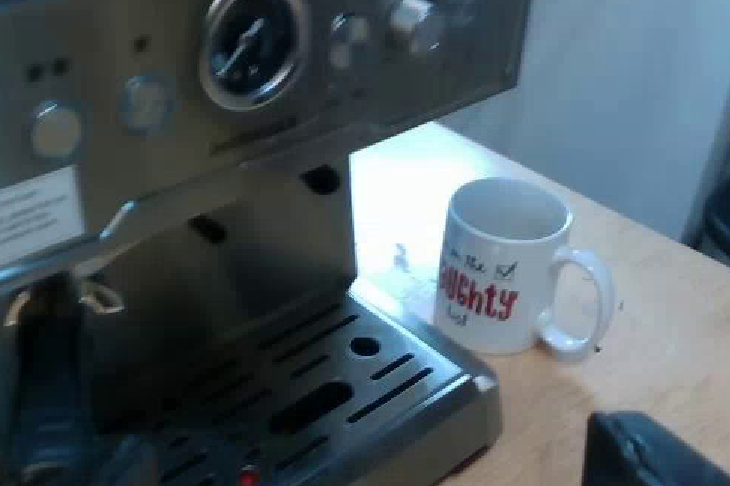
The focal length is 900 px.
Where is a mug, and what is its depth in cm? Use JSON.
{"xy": [499, 275], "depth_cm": 56.7}
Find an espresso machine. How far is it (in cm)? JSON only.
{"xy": [78, 105], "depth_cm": 26.5}
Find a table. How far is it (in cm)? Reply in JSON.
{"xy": [703, 357], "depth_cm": 62.1}
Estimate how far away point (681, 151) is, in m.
1.409
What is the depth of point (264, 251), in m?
0.512
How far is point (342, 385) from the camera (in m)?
0.500
